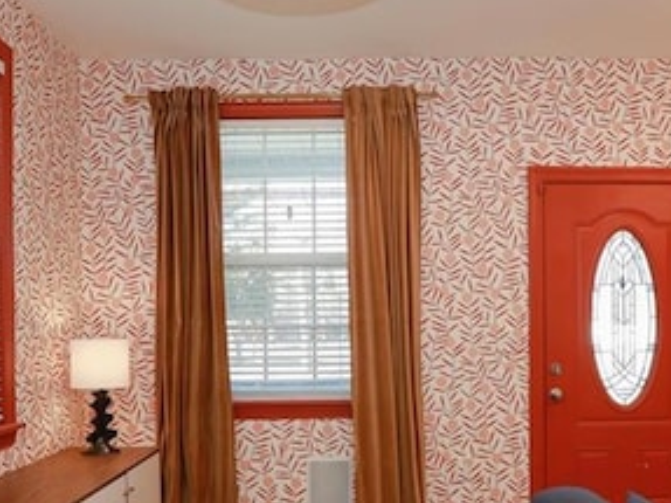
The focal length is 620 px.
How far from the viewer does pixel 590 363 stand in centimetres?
349

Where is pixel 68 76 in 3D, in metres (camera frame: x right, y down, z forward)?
(-1.44, -0.93, 3.70)

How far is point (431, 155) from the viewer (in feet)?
12.0

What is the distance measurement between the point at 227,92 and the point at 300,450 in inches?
82.6

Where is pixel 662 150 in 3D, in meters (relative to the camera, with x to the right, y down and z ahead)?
(1.93, -0.58, 3.60)

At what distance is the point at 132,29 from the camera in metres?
3.44

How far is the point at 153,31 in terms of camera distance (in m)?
3.46

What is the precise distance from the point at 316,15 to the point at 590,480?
2945mm

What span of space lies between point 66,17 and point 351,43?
4.67 ft

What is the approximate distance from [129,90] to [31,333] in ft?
4.96

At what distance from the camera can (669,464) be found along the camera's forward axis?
134 inches

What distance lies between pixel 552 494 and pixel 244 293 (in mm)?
2157

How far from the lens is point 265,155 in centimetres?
376

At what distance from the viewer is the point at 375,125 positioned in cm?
357

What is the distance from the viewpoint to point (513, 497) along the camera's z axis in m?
3.40

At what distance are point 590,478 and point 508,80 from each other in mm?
2377

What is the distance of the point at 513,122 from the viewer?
3656mm

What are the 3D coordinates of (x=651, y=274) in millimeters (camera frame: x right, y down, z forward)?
(1883, 145, 3546)
